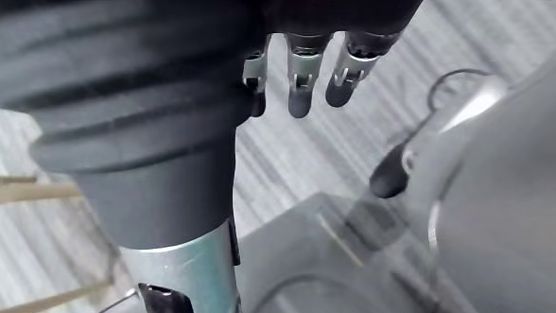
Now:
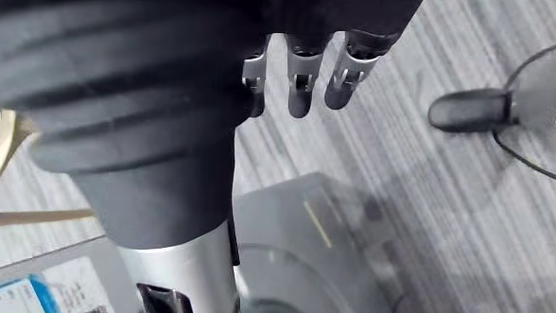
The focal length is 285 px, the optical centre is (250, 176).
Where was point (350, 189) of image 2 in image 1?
[355, 202]
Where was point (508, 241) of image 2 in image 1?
hidden
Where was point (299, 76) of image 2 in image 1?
on the gripper
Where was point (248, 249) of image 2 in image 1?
[294, 283]
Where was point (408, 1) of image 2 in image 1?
on the gripper
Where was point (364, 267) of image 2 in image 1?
[392, 281]
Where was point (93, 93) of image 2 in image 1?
on the gripper
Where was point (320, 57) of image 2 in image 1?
on the gripper
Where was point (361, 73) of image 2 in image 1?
on the gripper
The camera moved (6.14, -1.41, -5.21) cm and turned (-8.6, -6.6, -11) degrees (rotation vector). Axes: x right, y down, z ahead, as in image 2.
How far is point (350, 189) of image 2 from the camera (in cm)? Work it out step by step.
Same point in image 1: (355, 202)
Lens distortion: small
Without the rotation = (355, 202) rotated by (8.6, 6.6, 11) degrees = (390, 183)
Parallax in x = 390 - 350 = 40 px
Pixels from centre = 390 - 250 = 140 px
Depth = (focal length · move right - pixels from centre · move ahead) / parallax = (285 · 6.14 - 140 · (-5.21)) / 40 = (1749.9 - (-729.4)) / 40 = 2479.3 / 40 = 62.0 cm
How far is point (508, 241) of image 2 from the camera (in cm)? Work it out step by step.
Same point in image 1: hidden, so can't triangulate
Depth ≈ 49.8 cm
